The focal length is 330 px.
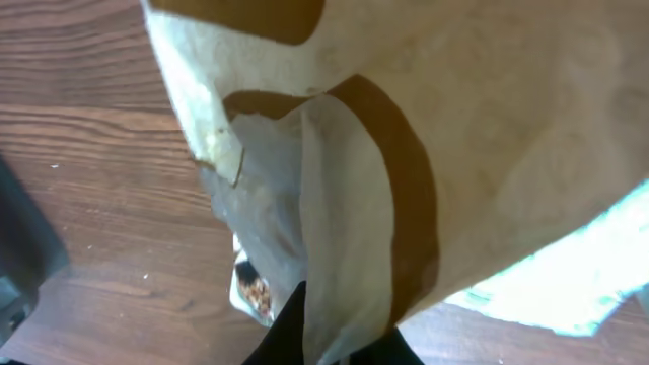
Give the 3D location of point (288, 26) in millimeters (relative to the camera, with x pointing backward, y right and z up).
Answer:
(-123, -14, 59)

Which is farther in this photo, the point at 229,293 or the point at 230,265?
the point at 229,293

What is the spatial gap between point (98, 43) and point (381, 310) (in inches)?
6.89

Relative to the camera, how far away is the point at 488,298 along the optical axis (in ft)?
0.47

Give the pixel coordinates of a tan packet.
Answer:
(488,121)

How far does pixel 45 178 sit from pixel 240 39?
199 mm

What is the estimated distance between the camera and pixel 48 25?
0.518ft

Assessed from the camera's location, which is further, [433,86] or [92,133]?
[92,133]

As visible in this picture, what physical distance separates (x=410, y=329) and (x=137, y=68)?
0.21m

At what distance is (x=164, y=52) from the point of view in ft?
0.47

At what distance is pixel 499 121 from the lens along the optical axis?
0.348 ft

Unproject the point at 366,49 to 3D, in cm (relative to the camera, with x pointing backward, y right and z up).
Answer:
(-11.8, 1.5, 4.8)

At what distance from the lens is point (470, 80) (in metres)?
0.11

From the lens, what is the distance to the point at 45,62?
171 mm

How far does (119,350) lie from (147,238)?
24.2cm

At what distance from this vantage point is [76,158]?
20.7cm

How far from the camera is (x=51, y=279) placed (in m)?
0.32

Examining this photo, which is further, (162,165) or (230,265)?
(230,265)
